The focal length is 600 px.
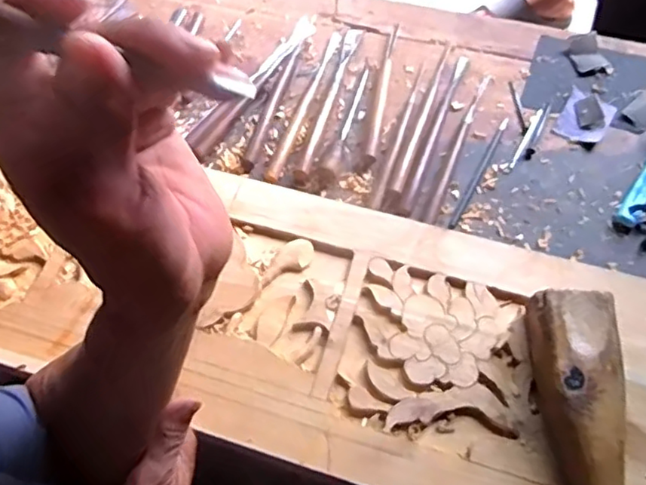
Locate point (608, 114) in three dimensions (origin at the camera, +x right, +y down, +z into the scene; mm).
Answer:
(339, -154, 735)

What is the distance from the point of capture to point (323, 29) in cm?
81.4

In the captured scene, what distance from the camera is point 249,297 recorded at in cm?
57.2

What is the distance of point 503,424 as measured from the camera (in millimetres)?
520

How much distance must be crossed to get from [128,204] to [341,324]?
1.176 ft

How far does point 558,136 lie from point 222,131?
15.80 inches

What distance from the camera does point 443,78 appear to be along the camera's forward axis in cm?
77.4

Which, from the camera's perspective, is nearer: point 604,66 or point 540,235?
point 540,235

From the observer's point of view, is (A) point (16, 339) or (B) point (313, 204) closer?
(A) point (16, 339)

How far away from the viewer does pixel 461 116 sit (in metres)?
0.74

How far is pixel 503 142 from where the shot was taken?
724mm

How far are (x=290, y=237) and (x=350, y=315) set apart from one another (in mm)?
102

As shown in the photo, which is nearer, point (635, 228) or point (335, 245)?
point (335, 245)

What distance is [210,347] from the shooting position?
54.2 cm

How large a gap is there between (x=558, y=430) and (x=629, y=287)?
162 millimetres

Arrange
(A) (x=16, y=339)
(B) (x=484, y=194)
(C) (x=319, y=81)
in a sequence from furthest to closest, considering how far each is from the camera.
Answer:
1. (C) (x=319, y=81)
2. (B) (x=484, y=194)
3. (A) (x=16, y=339)

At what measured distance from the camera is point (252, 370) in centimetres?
53.4

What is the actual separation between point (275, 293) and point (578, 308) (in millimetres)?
265

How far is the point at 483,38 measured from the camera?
81.1cm

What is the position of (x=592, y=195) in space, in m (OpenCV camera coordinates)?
(0.299, -0.053, 0.686)

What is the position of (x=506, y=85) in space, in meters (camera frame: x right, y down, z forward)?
(0.230, -0.198, 0.767)

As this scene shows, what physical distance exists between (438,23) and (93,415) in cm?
67.4

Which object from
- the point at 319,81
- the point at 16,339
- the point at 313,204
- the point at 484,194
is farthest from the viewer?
the point at 319,81
